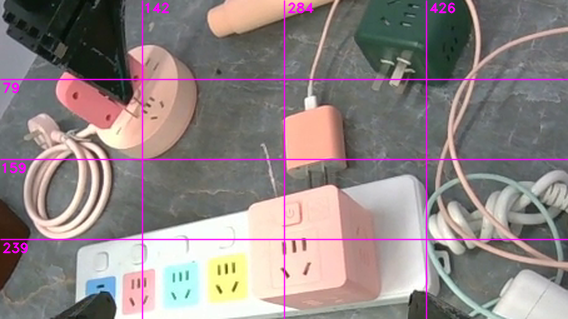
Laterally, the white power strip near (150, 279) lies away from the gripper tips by 9.0 centimetres left.
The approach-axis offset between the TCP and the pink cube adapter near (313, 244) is 10.9 centimetres.
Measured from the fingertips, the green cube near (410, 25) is 26.1 centimetres away.
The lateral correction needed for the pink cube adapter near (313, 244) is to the right.
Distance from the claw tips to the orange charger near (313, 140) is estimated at 25.8 centimetres.
